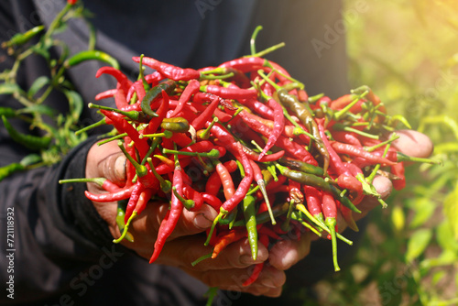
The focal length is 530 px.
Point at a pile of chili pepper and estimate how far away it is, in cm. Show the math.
Position in the image: (245, 151)
Endpoints: (83, 129), (427, 159)
Apparent size = √((427 − 83)² + (159 − 129)²) = 345 px
Actual size ≈ 21.9 cm
Distance = focal length × actual size ÷ apparent size = 530 × 21.9 ÷ 345 = 33.6 cm
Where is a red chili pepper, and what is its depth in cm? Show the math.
Position in the image: (169, 214)
Endpoints: (152, 262), (180, 167)
Apparent size = √((180 − 152)² + (262 − 167)²) = 99 px
Actual size ≈ 5.9 cm
Distance = focal length × actual size ÷ apparent size = 530 × 5.9 ÷ 99 = 31.6 cm
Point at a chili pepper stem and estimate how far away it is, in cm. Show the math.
Position in the image: (195, 154)
Endpoints: (162, 151), (219, 154)
Apparent size = √((219 − 162)² + (154 − 151)²) = 57 px
Actual size ≈ 3.4 cm
Distance = focal length × actual size ÷ apparent size = 530 × 3.4 ÷ 57 = 31.6 cm
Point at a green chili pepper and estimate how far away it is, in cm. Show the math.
Position in the image: (301, 116)
Endpoints: (261, 71), (328, 166)
Apparent size = √((328 − 261)² + (166 − 71)²) = 116 px
Actual size ≈ 7.7 cm
Distance = focal length × actual size ÷ apparent size = 530 × 7.7 ÷ 116 = 35.2 cm
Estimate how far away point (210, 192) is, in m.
0.327
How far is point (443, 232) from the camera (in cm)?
46.7
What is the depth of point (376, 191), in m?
0.329
